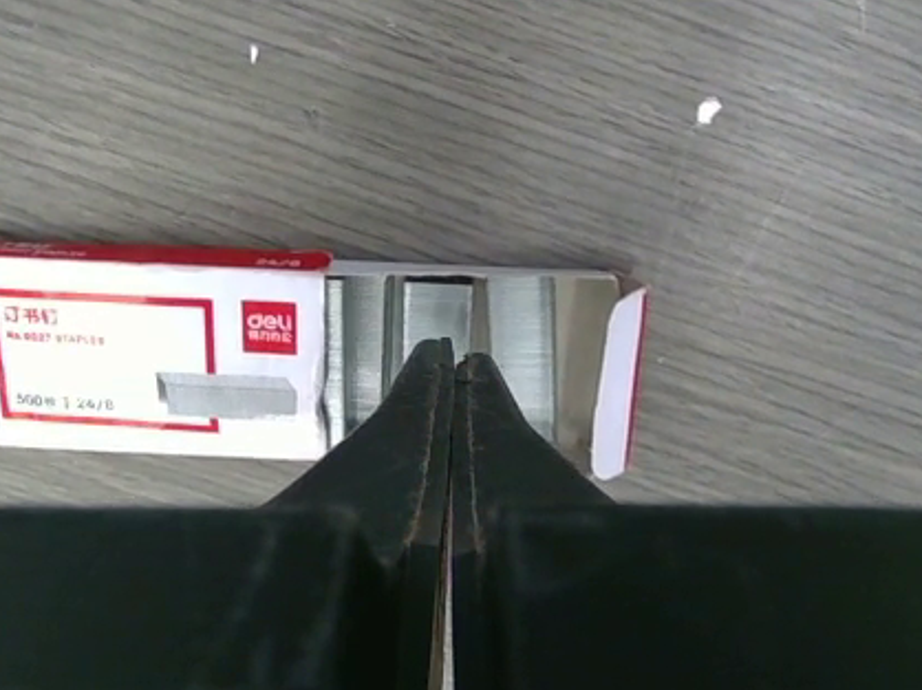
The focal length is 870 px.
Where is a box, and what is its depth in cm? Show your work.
Location: (135, 349)
Endpoints: (288, 458), (299, 251)
Size in the image = √((299 - 288)² + (458 - 251)²) = 207 px
Real size ≈ 3.9 cm
Depth = focal length · real size / size in the image = 870 · 3.9 / 207 = 16.4 cm
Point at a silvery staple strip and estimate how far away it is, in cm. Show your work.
Location: (237, 397)
Endpoints: (159, 394), (295, 398)
Size in the image = √((295 - 159)² + (398 - 394)²) = 136 px
Real size ≈ 2.6 cm
Depth = focal length · real size / size in the image = 870 · 2.6 / 136 = 16.6 cm
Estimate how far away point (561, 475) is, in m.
0.090
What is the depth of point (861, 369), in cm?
16.6
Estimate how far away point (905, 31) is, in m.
0.147
